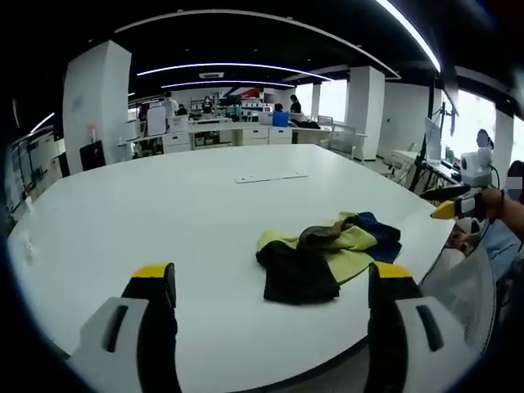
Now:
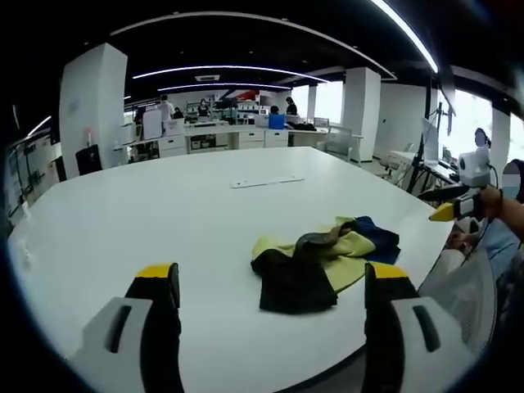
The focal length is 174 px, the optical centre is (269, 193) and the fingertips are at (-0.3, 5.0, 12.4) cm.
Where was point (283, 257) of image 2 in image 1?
[288, 249]
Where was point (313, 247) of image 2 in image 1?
[316, 240]
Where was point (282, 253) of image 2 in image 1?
[287, 245]
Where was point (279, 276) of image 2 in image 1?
[283, 268]
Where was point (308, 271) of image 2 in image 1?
[312, 264]
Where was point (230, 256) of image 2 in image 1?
[235, 249]
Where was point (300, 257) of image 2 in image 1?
[303, 249]
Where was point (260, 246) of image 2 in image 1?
[265, 238]
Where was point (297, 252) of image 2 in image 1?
[301, 244]
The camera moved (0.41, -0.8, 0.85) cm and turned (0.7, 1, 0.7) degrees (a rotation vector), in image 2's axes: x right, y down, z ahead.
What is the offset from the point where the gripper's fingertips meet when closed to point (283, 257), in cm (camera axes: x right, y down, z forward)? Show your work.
Same point in image 1: (288, 249)
Lens distortion: small
With the camera's turn undone = (288, 249) rotated by (-0.7, -1, -0.7) degrees = (286, 251)
Disparity in y = 251 - 257 = -6 px, too small to triangulate
Estimated depth ~ 27.8 cm
Right of the camera ~ 2.4 cm
Down from the camera ~ 10.8 cm
Offset = (right, down, depth) - fingertips = (2.4, 10.8, 27.8) - (-0.3, 5.0, 12.4) = (2.7, 5.8, 15.4) cm
If I closed now, would that point be between the fingertips? no
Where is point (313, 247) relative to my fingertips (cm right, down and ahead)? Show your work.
Same point in image 1: (316, 240)
Lens distortion: small
With the camera's turn undone = (316, 240) rotated by (-0.7, -1, -0.7) degrees = (313, 242)
Disparity in y = 242 - 247 = -5 px, too small to triangulate
Estimated depth ~ 28.5 cm
Right of the camera ~ 7.6 cm
Down from the camera ~ 9.4 cm
Offset = (right, down, depth) - fingertips = (7.6, 9.4, 28.5) - (-0.3, 5.0, 12.4) = (7.9, 4.4, 16.1) cm
If I closed now, would that point be between the fingertips? no
